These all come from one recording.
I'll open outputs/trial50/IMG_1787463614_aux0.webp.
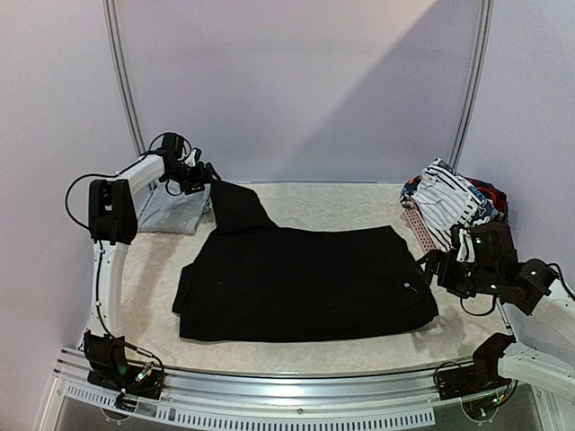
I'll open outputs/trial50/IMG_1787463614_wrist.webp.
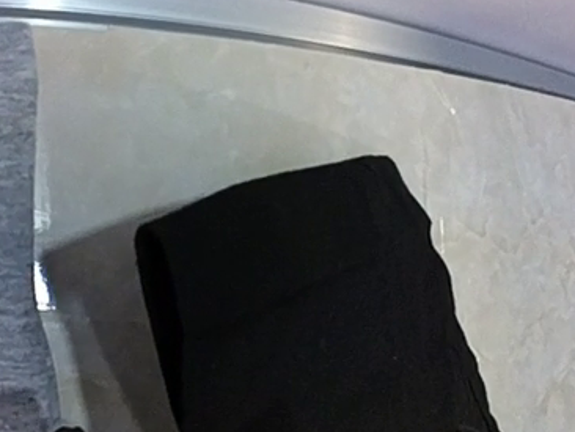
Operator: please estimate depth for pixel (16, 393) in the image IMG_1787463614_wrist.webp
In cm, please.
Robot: The distance between the lens and pixel (16, 393) in the image IMG_1787463614_wrist.webp is 12.6 centimeters.
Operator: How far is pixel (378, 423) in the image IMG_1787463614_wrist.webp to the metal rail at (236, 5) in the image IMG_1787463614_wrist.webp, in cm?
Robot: A straight line from pixel (378, 423) in the image IMG_1787463614_wrist.webp to the metal rail at (236, 5) in the image IMG_1787463614_wrist.webp would be 18.5 centimeters long.
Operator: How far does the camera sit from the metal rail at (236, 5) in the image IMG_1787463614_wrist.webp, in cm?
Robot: The estimated depth of the metal rail at (236, 5) in the image IMG_1787463614_wrist.webp from the camera is 21.0 centimeters.
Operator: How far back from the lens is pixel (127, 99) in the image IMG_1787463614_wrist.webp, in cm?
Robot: Along the camera's viewing axis, pixel (127, 99) in the image IMG_1787463614_wrist.webp is 17.9 centimeters out.
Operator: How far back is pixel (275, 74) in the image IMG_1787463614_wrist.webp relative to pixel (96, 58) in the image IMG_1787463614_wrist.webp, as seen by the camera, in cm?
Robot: Taking pixel (96, 58) in the image IMG_1787463614_wrist.webp as the reference, pixel (275, 74) in the image IMG_1787463614_wrist.webp is farther away by 4.1 centimeters.
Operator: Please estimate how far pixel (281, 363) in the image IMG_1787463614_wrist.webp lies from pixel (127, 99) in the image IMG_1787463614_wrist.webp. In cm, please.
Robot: distance from pixel (281, 363) in the image IMG_1787463614_wrist.webp to pixel (127, 99) in the image IMG_1787463614_wrist.webp is roughly 11.0 centimeters
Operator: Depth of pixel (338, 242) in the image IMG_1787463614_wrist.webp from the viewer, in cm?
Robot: Pixel (338, 242) in the image IMG_1787463614_wrist.webp has a depth from the camera of 21.4 centimeters.
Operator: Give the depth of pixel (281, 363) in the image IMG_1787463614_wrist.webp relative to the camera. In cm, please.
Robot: Pixel (281, 363) in the image IMG_1787463614_wrist.webp is at a depth of 19.3 centimeters.
